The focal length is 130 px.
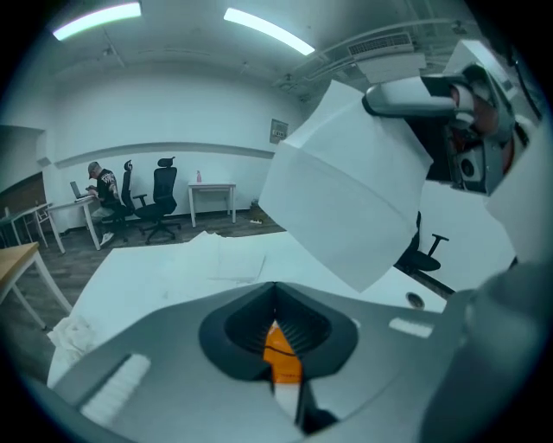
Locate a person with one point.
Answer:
[104,186]

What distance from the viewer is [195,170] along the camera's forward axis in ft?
6.33

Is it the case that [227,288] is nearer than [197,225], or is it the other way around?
[227,288]

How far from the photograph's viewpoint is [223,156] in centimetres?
205.5

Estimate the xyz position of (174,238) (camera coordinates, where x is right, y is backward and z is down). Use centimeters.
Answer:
(-129.7, -151.3, 23.1)

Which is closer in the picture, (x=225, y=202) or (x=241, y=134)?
(x=241, y=134)

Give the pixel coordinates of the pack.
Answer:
(282, 356)

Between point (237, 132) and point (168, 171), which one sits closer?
point (168, 171)

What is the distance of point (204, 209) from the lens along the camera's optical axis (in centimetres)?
227.7

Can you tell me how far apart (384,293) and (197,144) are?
2569mm

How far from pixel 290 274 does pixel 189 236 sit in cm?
176.2

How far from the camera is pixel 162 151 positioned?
5.065 ft

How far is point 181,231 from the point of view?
5.602 feet

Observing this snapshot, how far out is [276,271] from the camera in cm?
31.1

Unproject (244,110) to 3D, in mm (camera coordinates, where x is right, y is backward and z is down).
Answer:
(-442, -1833, -1930)

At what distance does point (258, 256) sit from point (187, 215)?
7.662ft

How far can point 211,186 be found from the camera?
1.80 meters

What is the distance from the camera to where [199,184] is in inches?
66.31

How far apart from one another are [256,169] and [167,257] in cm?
239.7
